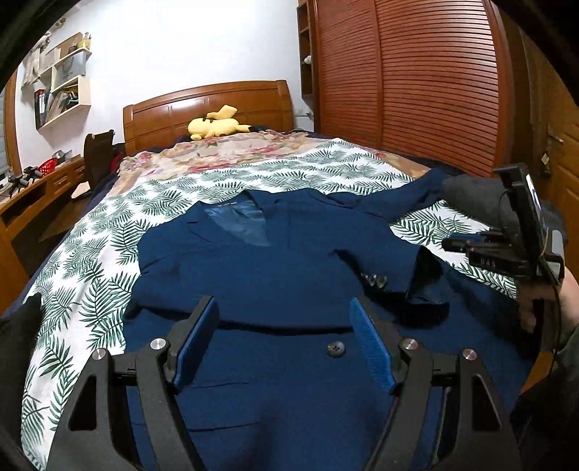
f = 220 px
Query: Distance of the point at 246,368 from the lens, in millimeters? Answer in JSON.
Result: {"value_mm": 169}
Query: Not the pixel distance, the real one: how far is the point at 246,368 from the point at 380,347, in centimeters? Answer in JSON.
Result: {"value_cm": 13.6}
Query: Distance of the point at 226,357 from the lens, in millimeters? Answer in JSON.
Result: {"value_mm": 179}
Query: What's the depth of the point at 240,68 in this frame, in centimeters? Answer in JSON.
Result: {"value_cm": 129.3}
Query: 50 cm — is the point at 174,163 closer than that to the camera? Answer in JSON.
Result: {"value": false}
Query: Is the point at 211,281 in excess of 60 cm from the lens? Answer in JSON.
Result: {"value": false}
